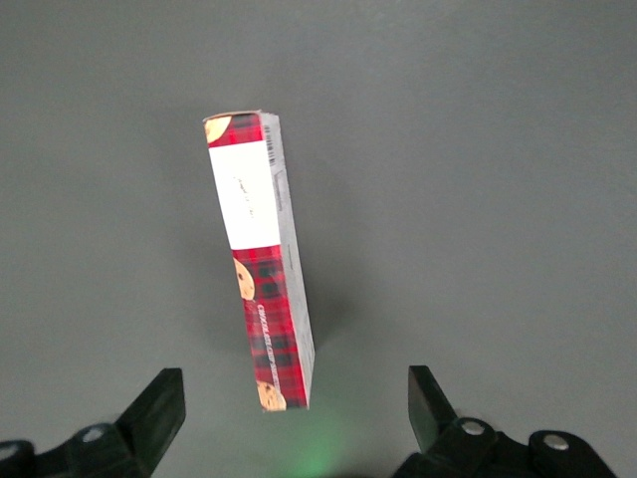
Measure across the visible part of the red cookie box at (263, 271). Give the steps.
Actual span ≈ 23.9 cm
Edges: (239, 112), (285, 409)
Span in the image = √((285 - 239)² + (409 - 112)²) = 301 px
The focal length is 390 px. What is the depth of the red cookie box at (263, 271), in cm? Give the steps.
Depth = focal length · actual span / span in the image = 390 · 23.9 / 301 = 31.0 cm
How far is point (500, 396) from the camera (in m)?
0.430
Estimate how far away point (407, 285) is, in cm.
39.7
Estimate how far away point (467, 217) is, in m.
0.370
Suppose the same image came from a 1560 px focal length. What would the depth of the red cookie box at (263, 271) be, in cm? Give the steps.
Depth = focal length · actual span / span in the image = 1560 · 23.9 / 301 = 123.9 cm
